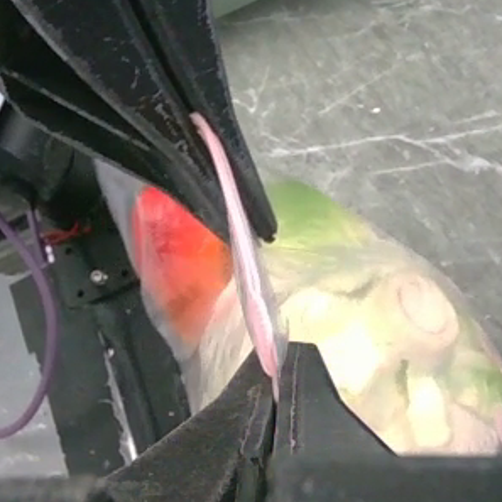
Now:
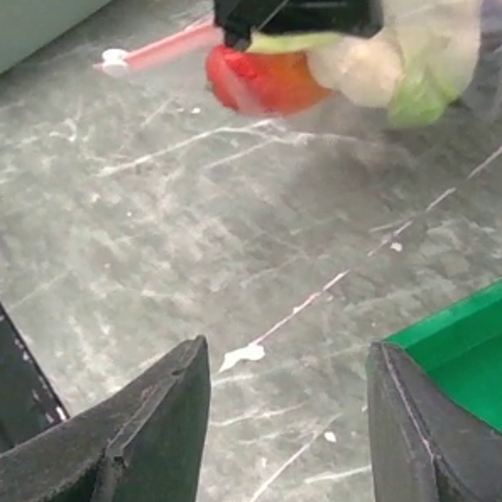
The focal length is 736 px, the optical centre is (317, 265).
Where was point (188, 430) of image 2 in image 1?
on the gripper
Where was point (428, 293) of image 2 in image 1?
out of view
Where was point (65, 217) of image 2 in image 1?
hidden
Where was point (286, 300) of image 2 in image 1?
hidden
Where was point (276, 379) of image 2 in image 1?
hidden
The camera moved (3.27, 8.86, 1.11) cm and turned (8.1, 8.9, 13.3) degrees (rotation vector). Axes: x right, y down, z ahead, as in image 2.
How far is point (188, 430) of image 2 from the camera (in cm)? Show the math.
In image 1: it moves with the camera, so can't triangulate
Depth ≈ 12.5 cm
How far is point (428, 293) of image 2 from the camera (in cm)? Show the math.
In image 1: out of view, so can't triangulate
Depth ≈ 51.2 cm
